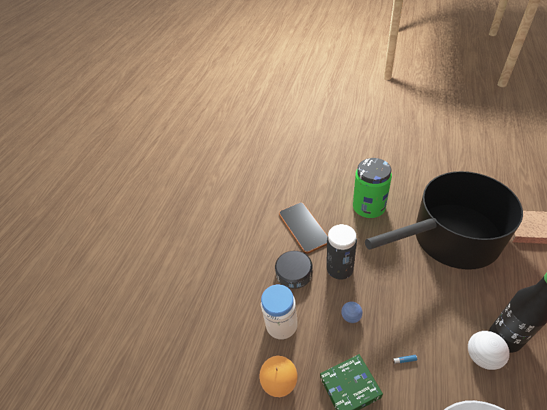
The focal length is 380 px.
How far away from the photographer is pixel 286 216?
995mm

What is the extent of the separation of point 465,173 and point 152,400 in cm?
83.2

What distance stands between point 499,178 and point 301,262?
0.600m

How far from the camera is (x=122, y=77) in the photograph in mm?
1594

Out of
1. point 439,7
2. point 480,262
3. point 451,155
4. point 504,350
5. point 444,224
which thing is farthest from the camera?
point 439,7

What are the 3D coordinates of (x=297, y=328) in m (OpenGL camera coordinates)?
(0.049, -0.258, -0.799)

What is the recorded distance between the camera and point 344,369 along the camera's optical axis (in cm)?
71.0

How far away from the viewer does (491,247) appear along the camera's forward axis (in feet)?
2.583

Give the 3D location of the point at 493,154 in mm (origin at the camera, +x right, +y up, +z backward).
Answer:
(626, 145, -1089)

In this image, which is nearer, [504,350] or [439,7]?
[504,350]

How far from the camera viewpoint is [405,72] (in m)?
1.419

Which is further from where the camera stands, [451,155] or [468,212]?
[451,155]

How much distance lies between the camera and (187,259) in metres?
0.943

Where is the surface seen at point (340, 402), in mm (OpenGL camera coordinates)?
(118, -348, -673)

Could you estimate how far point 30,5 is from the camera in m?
2.303

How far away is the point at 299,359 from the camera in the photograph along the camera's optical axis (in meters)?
0.755

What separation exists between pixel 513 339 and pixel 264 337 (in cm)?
46.5

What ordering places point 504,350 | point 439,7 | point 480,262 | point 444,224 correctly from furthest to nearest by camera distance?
point 439,7 → point 444,224 → point 480,262 → point 504,350

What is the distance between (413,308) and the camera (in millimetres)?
804

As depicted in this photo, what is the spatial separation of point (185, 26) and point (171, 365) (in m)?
1.646

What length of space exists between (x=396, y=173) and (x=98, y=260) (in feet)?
2.716

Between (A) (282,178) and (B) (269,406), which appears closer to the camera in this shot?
(B) (269,406)

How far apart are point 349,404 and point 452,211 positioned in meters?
0.544
